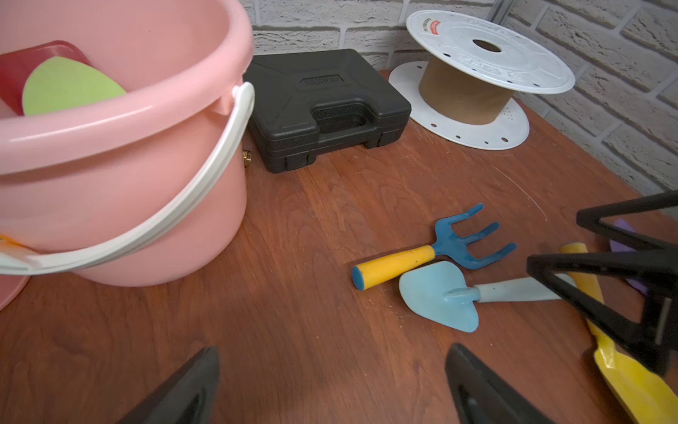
Compared with the yellow spade seen at 64,84, does the pale blue trowel seen at 436,295 have more room between it and the photo's bottom edge?
No
If I tell a helper to swap the yellow spade seen at 64,84 with the pale blue trowel seen at 436,295, in which direction would they carry the pale blue trowel seen at 436,295 across the image, right or left?
Left
If a box is put right beside the pale blue trowel seen at 436,295 on its left-hand side in the picture, is it horizontally closer to the yellow spade seen at 64,84 than the pale blue trowel seen at 436,295 is?
Yes
Pulling a blind down over this picture from the top, which disappears first: the pale blue trowel seen at 436,295 or the yellow spade seen at 64,84?
The yellow spade
